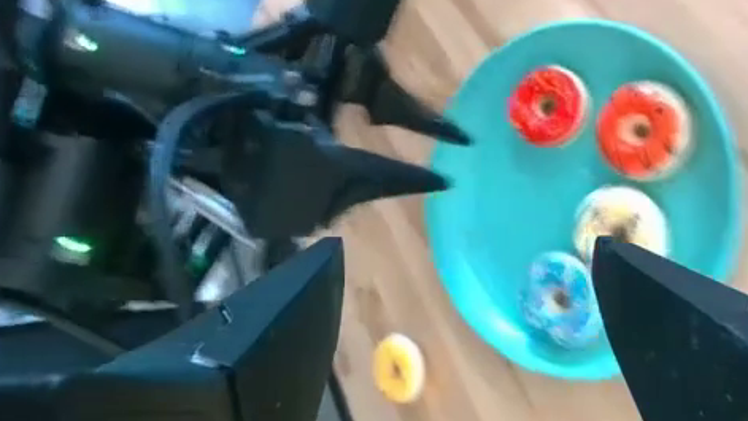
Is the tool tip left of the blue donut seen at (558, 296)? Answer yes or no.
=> Yes.
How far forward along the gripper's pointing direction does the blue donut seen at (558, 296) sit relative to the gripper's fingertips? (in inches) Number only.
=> 6
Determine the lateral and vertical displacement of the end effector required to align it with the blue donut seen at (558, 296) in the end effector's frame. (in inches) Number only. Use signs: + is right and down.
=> (2, 4)
